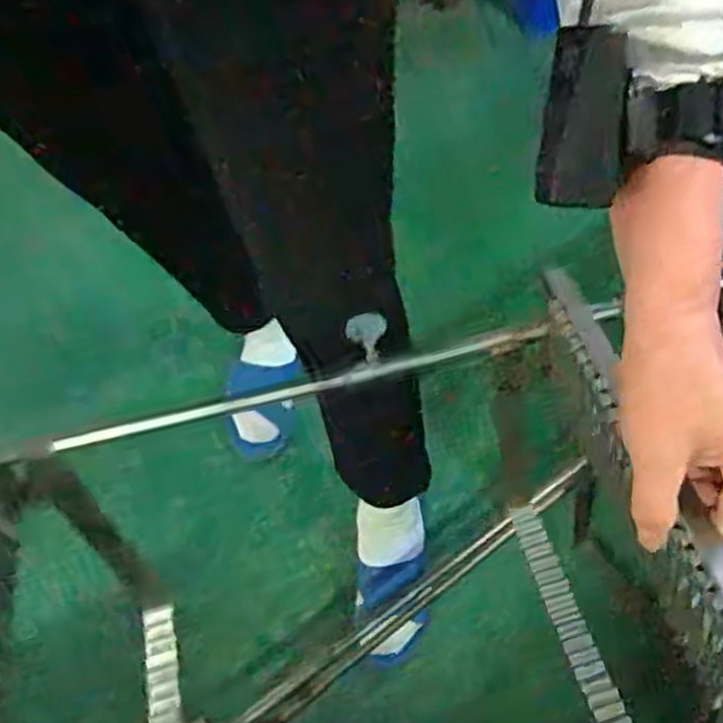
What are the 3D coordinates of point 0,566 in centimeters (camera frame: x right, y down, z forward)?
(-22.5, 13.5, 53.0)

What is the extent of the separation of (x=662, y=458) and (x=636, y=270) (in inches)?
3.69

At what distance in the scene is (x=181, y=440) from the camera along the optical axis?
119.9cm

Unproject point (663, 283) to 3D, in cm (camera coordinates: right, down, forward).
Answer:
(14.6, -3.8, 37.1)

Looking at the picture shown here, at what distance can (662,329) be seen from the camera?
0.37m

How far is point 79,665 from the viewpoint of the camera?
32.01 inches

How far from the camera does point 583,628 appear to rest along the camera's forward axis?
565 mm

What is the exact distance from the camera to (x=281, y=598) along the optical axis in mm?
1122

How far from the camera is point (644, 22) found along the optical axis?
1.182ft

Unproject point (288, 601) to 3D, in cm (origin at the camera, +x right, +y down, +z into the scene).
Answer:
(-10.8, 35.1, 112.1)

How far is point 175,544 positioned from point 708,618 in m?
0.90

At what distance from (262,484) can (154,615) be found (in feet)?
1.76

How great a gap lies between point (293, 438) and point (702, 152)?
0.93 metres

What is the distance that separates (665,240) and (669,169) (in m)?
0.03

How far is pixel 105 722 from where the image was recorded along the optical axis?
79.8cm

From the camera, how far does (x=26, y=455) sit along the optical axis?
1.937 ft

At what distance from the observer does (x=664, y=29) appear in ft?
1.18
